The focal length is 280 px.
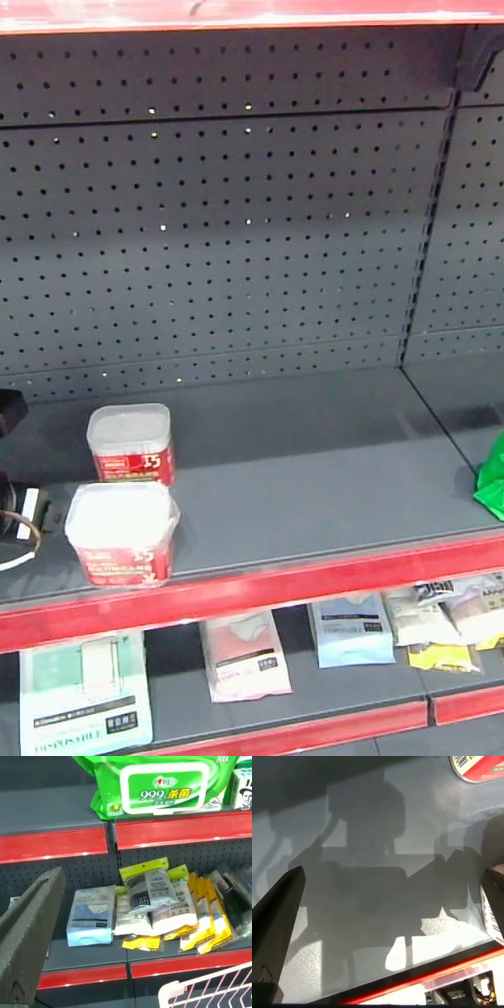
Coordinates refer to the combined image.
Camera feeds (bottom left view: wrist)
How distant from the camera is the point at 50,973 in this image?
28.33 inches

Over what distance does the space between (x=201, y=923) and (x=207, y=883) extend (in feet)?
0.579

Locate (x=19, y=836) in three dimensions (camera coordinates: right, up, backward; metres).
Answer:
(-0.150, 0.065, -0.408)

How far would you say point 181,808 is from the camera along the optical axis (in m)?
0.388

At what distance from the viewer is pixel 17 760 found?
0.626 metres

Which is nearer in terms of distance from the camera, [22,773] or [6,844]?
[6,844]

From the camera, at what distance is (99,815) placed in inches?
16.45

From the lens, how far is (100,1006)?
41.87 inches

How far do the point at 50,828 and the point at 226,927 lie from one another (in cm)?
52.7

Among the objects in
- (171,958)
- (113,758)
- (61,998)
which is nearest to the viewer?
(113,758)

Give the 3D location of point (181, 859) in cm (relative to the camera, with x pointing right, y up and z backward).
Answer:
(18.1, 7.3, -87.4)

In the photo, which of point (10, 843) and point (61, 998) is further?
point (61, 998)

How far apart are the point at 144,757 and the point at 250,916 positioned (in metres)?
0.602

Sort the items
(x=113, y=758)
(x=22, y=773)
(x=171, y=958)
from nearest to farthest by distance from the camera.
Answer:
(x=113, y=758)
(x=22, y=773)
(x=171, y=958)

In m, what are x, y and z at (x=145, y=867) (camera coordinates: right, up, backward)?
(0.063, 0.044, -0.849)

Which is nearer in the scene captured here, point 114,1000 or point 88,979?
point 88,979

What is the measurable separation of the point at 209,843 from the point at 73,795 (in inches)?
19.20

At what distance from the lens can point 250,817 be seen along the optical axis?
416 mm

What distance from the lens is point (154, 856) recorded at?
858mm

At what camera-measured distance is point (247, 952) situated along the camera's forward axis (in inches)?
29.43

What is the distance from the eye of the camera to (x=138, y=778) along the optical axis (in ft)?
1.143

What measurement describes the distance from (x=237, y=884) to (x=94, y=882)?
0.460m

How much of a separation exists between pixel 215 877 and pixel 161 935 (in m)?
0.287
